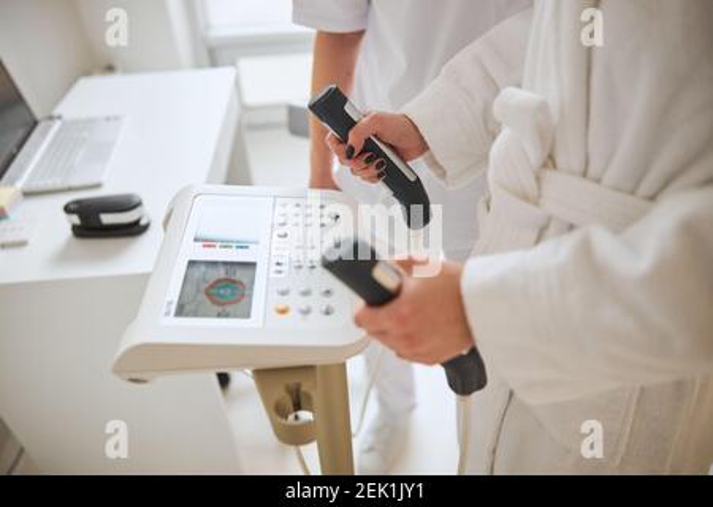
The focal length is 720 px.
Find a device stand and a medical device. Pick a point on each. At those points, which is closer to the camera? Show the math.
Device stand: at (311, 411), depth ≈ 98.5 cm
Medical device: at (255, 306), depth ≈ 84.5 cm
Compare the depths: 84.5 < 98.5
Answer: medical device
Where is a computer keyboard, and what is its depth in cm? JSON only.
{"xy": [75, 156], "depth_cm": 147.4}
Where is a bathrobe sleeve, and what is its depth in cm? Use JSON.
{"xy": [469, 100], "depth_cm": 99.4}
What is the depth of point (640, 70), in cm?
74.8
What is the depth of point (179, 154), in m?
1.48
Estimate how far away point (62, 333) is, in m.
1.22
